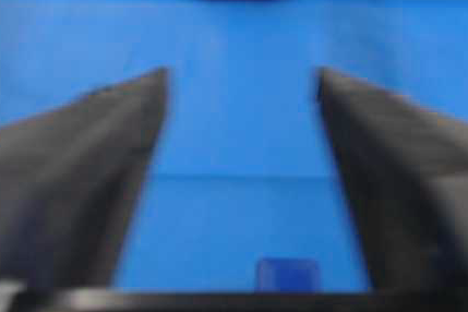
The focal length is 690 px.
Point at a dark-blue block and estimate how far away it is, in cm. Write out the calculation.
Pixel: (289, 275)
Edges: (256, 274), (319, 274)
Apparent span = 319 - 256 = 63 px
Actual span ≈ 3.5 cm
Distance from the camera = focal length * actual span / apparent span = 690 * 3.5 / 63 = 38.3 cm
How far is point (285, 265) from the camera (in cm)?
39.9
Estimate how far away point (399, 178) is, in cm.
10.5
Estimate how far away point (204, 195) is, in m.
0.50
